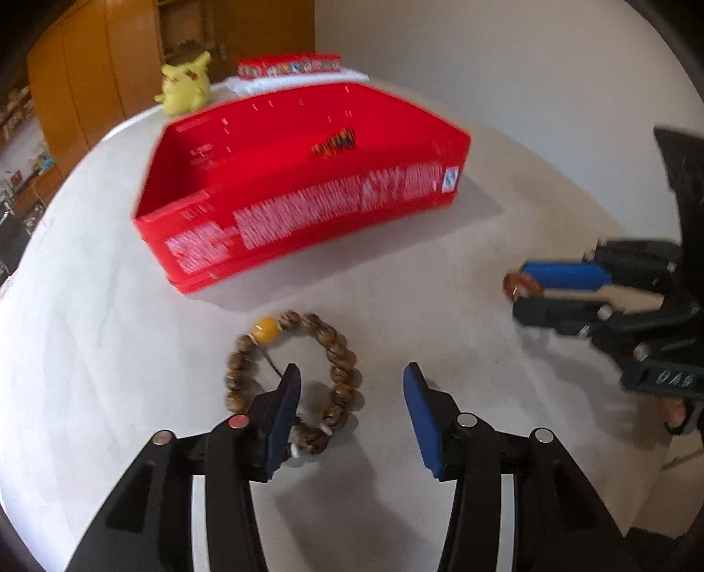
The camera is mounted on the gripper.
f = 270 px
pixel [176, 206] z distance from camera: 11.3 cm
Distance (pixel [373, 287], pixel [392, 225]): 6.3 cm
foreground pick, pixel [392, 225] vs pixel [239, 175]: pixel [392, 225]
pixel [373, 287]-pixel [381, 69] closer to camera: pixel [373, 287]
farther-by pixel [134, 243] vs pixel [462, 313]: 3.0 cm
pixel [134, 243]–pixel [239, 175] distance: 12.8 cm
